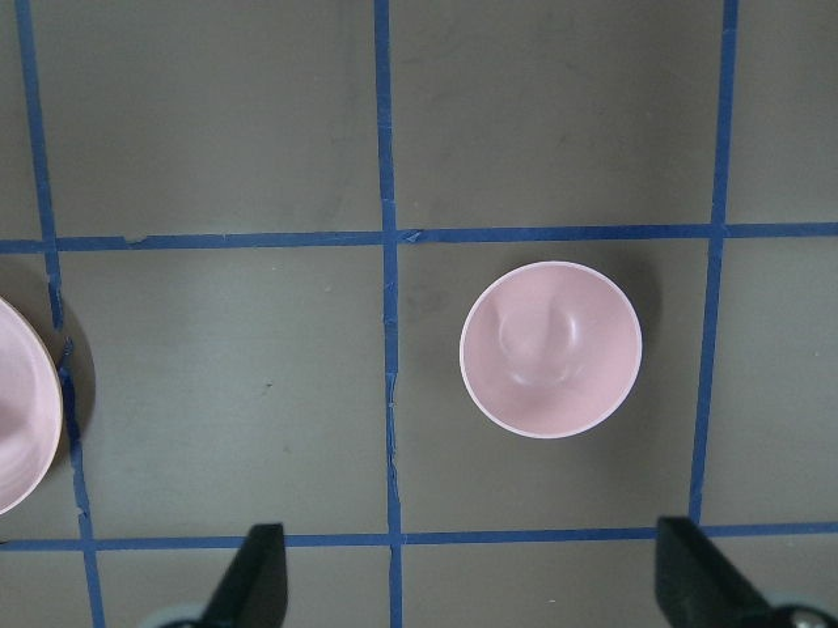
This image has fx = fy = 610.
The small deep pink bowl: how wide (millimeters)? Format: JSON

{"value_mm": 118}

Along the viewing direction, how far away is the small deep pink bowl (millimeters)? Format: JSON

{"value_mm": 446}

